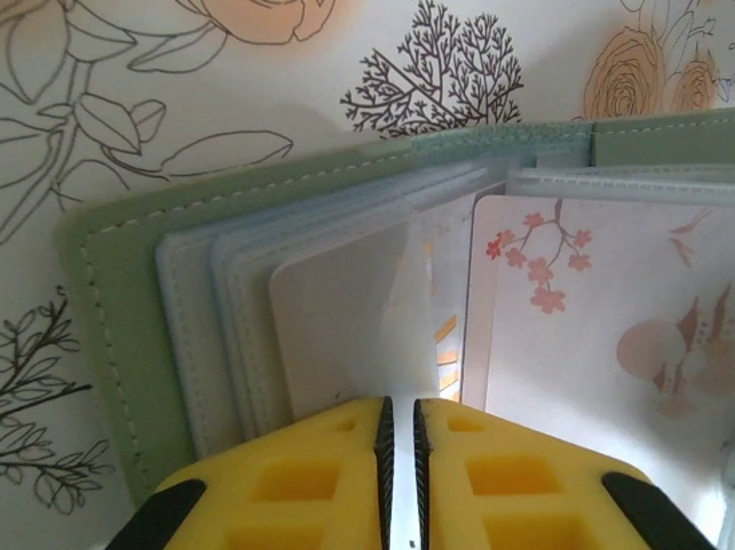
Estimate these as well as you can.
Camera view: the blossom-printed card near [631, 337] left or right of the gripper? Right
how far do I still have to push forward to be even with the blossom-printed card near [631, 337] 0.008 m
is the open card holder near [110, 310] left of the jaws Yes
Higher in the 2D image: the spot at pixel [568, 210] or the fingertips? The spot at pixel [568, 210]
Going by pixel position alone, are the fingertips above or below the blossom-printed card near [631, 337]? Below
